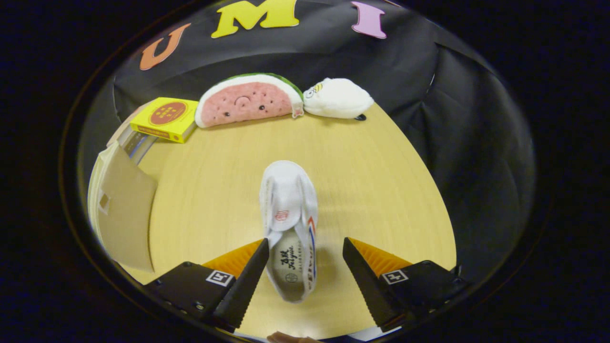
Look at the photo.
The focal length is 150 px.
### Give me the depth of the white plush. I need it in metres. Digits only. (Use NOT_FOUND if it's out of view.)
0.354

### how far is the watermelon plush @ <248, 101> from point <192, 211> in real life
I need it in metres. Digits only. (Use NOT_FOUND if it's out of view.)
0.312

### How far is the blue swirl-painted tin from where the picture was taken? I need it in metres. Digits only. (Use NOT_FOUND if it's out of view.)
NOT_FOUND

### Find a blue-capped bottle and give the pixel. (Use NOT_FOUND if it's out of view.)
NOT_FOUND

